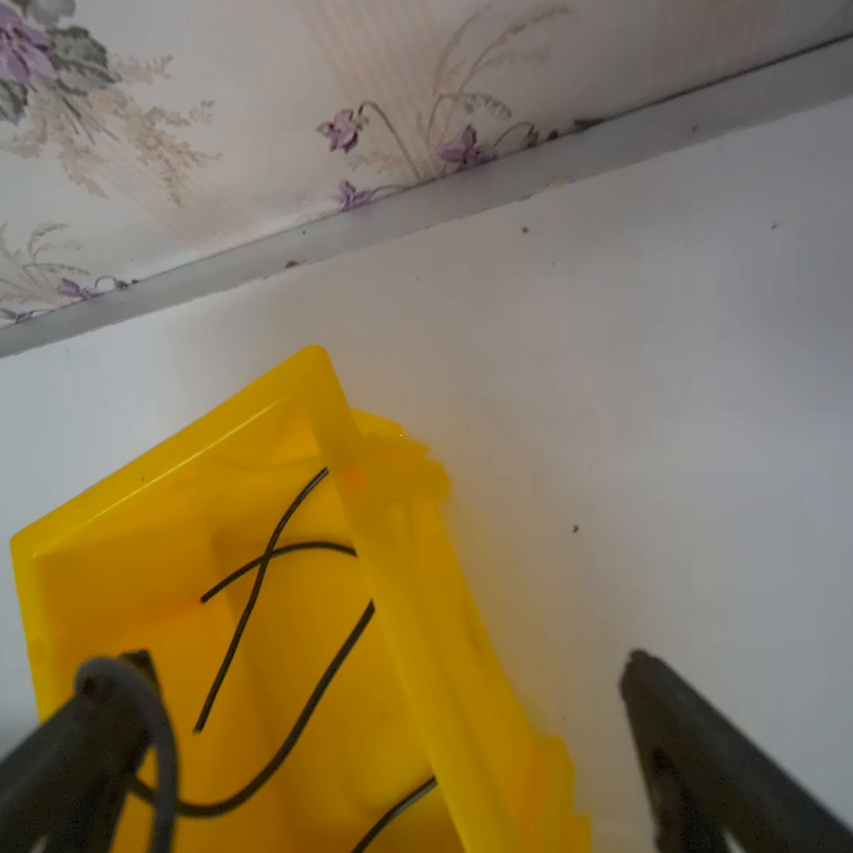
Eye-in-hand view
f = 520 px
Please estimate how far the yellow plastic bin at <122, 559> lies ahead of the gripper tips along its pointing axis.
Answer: 7.2 centimetres
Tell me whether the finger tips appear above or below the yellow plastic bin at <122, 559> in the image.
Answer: below
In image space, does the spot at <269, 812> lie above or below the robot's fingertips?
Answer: below
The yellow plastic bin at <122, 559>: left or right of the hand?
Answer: left
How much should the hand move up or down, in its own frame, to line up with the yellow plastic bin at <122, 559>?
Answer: 4.1 centimetres down
